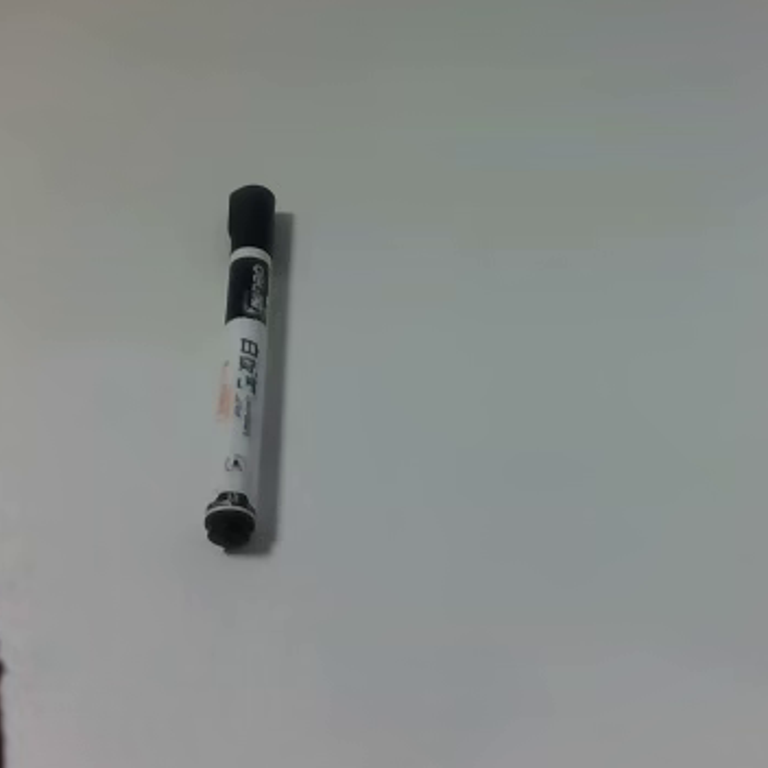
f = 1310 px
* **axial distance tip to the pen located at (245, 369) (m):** 0.295
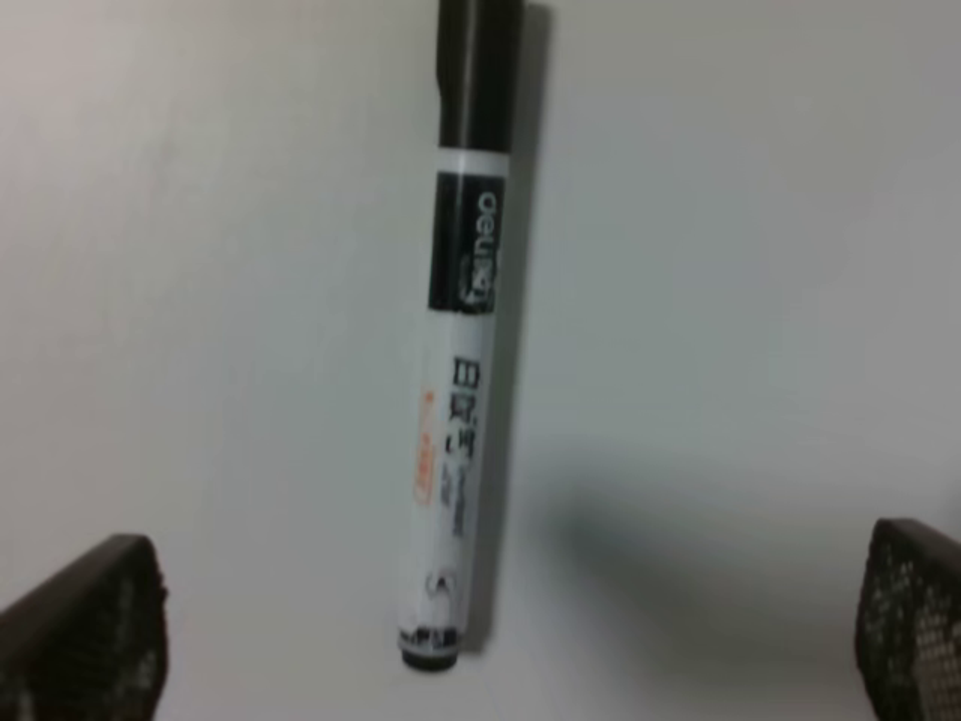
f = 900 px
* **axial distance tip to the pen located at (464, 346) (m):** 0.075
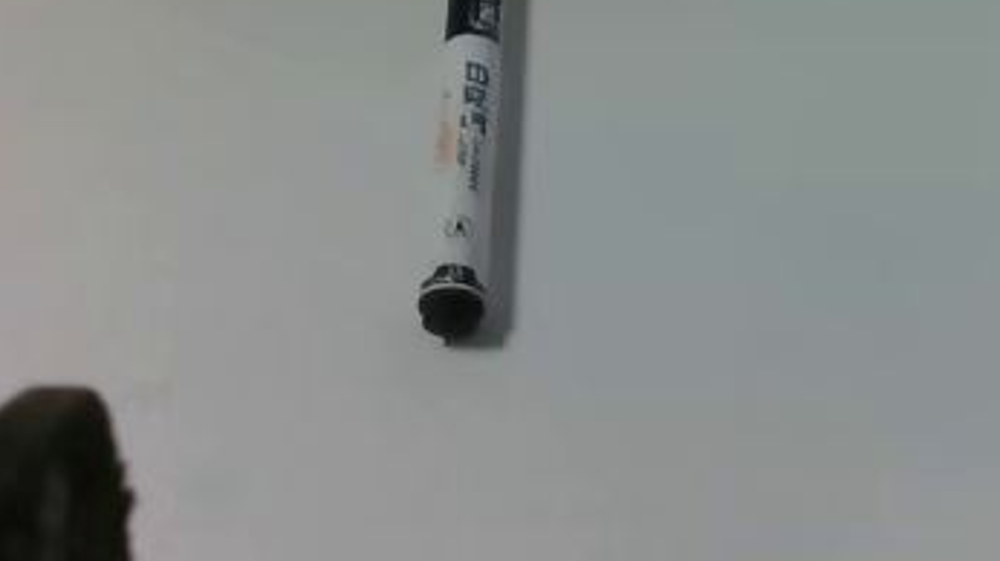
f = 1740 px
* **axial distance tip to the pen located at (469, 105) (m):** 0.295
